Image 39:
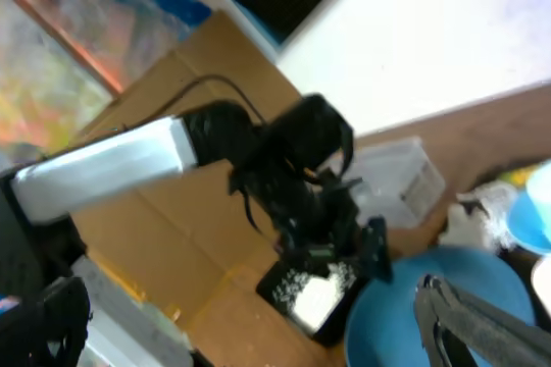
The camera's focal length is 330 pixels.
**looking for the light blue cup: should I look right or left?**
right

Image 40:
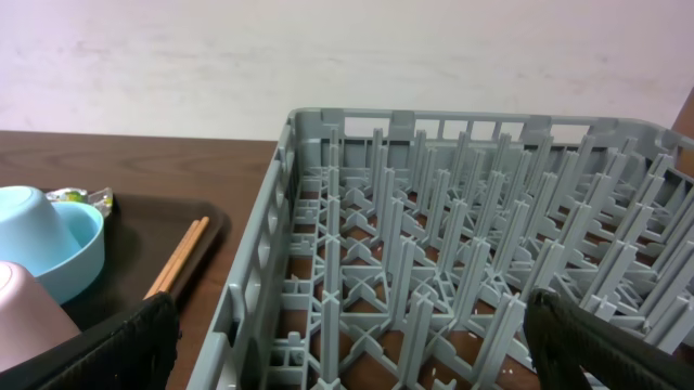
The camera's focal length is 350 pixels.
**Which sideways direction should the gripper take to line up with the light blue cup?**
left

